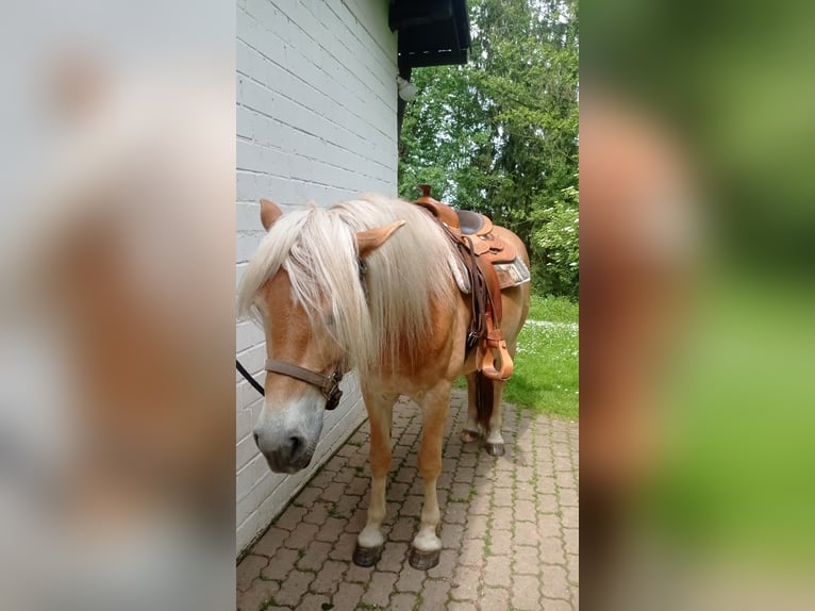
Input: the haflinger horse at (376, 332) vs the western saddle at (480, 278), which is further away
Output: western saddle
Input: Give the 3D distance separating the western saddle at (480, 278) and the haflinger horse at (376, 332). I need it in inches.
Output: 32.4
